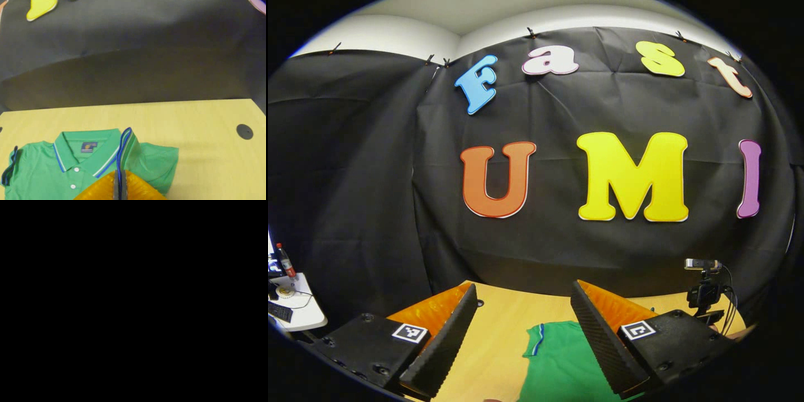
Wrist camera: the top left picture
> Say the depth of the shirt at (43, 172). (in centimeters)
18 cm
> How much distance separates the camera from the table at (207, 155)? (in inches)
8 in
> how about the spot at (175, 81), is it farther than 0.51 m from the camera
Nope
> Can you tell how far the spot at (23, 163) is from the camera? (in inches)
8 in
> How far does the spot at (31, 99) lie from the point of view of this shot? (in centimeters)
36 cm
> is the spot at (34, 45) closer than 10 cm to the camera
Nope
